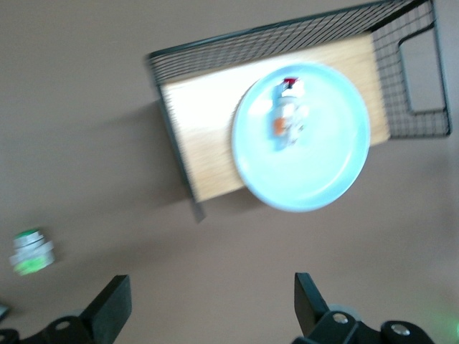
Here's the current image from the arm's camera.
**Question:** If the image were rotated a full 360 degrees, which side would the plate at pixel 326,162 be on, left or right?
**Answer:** right

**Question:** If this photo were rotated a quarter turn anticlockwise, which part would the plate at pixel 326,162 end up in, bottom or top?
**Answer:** top

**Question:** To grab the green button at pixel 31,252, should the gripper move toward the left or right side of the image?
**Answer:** left

